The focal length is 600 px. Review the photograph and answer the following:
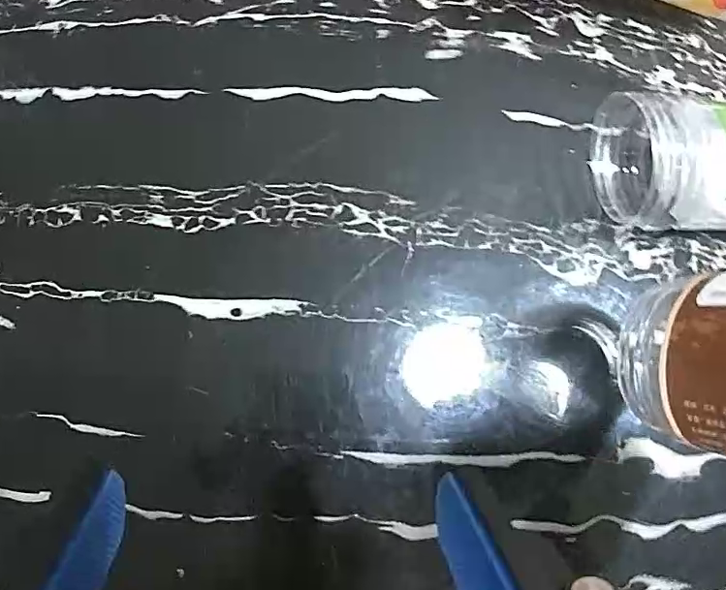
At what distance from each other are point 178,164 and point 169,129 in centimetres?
1.8

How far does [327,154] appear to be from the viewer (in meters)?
0.253

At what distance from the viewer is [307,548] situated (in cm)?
22.5

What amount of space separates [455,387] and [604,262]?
9.2 centimetres

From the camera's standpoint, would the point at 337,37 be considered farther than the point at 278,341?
Yes

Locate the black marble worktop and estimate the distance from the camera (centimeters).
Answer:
(245,232), 24.3 centimeters

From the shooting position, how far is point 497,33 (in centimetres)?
27.3

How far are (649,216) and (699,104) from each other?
0.186ft

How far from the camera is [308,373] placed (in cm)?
23.7

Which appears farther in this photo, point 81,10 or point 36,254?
point 81,10

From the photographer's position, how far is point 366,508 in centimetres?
23.0

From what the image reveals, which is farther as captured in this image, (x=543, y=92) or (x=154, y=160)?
(x=543, y=92)

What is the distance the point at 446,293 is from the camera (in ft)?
0.813

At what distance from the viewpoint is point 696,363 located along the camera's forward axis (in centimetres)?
16.0

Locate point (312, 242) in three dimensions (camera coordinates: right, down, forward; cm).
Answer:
(-2.1, -2.2, 24.6)

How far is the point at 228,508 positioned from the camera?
224mm

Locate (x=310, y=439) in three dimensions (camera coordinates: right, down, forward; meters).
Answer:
(-0.020, 0.057, 0.232)

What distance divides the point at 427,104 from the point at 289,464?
0.168 metres
